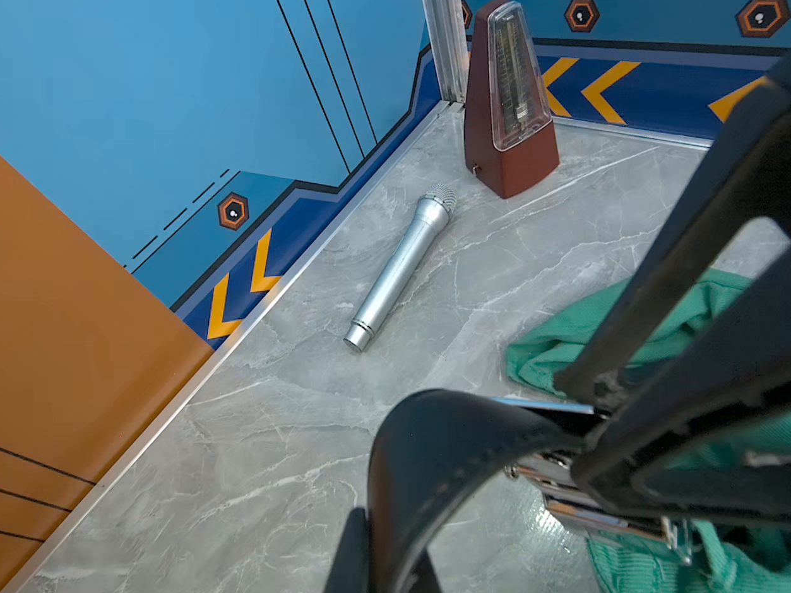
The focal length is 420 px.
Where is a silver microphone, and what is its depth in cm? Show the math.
Location: (436, 204)
Opposite edges: (355, 348), (447, 187)
Span in the image = √((447 − 355)² + (348 − 187)²) = 185 px
Real span ≈ 23.1 cm
Depth = focal length × real span ÷ span in the image = 420 × 23.1 ÷ 185 = 52.4 cm
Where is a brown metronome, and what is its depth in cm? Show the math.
Location: (512, 157)
Opposite edges: (465, 104), (545, 91)
Span in the image = √((545 − 465)² + (104 − 91)²) = 81 px
Real span ≈ 9.6 cm
Depth = focal length × real span ÷ span in the image = 420 × 9.6 ÷ 81 = 49.8 cm
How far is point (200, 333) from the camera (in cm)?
57.0
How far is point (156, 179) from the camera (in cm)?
46.6
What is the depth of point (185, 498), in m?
0.458
